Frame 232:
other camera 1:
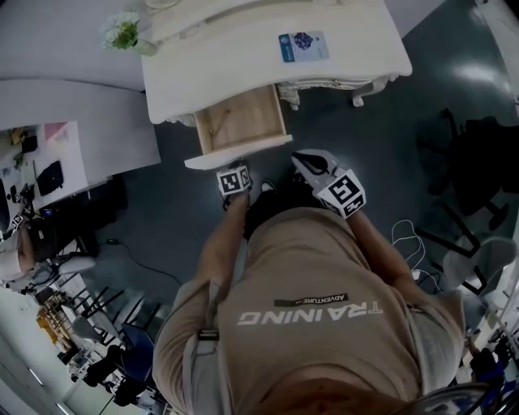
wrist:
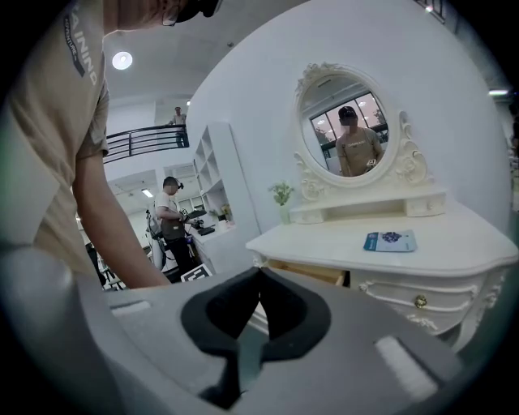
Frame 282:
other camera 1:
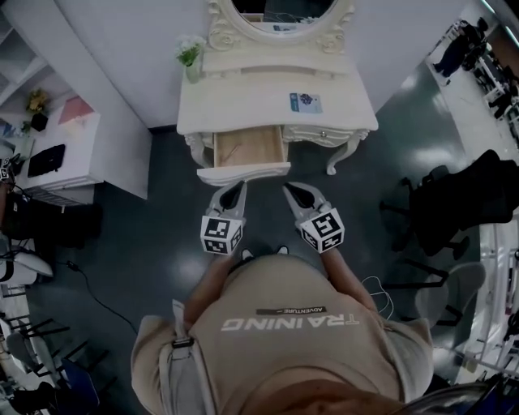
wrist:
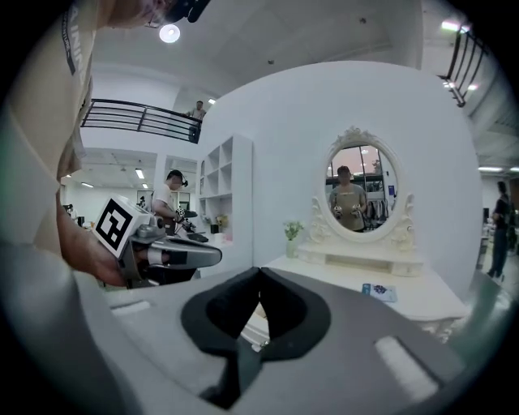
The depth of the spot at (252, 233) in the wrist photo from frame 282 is 1341 mm.
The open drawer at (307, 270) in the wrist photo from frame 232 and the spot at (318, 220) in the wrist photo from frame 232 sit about 276 mm from each other.
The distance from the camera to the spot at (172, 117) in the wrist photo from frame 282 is 2580 mm.
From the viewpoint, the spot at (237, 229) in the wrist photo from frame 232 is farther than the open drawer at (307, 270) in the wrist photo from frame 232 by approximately 745 mm.
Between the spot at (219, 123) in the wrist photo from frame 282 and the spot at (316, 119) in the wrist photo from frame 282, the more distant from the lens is the spot at (219, 123) in the wrist photo from frame 282.
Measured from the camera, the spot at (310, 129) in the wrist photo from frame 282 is 858 mm away.
